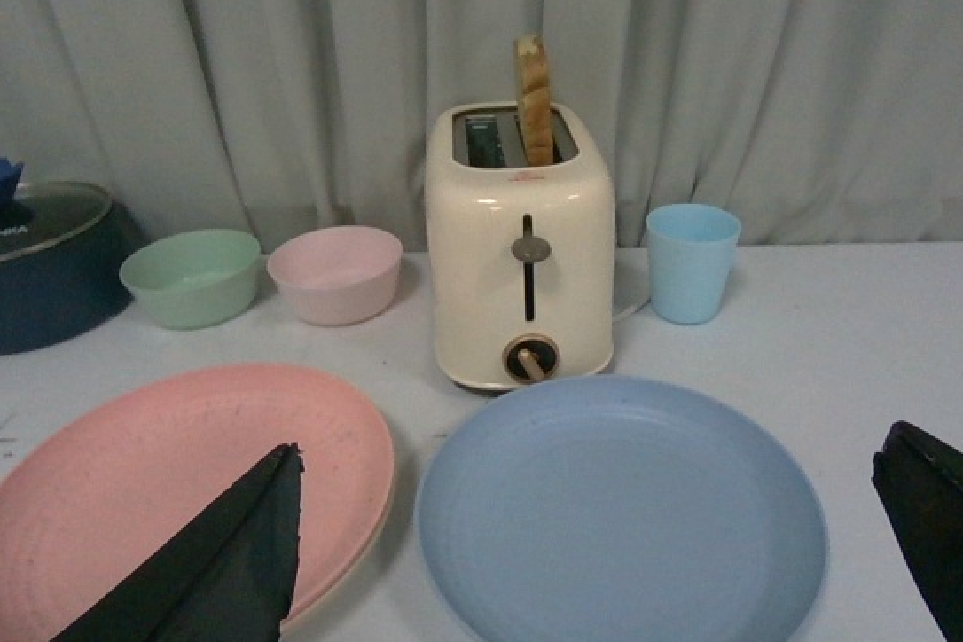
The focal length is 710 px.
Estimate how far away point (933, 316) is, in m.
0.606
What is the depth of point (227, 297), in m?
0.622
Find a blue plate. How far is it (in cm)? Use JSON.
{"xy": [621, 532], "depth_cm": 40.8}
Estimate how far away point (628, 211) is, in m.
0.695
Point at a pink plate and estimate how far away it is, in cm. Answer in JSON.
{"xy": [132, 488], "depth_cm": 44.2}
